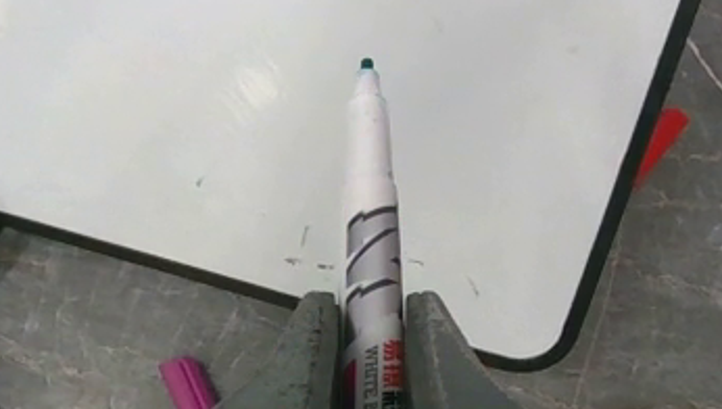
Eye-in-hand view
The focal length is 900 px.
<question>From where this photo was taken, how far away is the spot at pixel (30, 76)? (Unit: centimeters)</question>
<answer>31.3 cm</answer>
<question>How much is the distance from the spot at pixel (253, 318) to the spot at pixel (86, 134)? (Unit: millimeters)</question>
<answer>93 mm</answer>
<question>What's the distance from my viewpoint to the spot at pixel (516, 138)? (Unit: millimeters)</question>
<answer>286 mm</answer>
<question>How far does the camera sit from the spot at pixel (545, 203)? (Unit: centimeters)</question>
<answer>29.3 cm</answer>
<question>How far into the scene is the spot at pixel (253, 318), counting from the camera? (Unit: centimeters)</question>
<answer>35.0 cm</answer>
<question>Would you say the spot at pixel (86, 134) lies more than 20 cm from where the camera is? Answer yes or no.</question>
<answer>yes</answer>
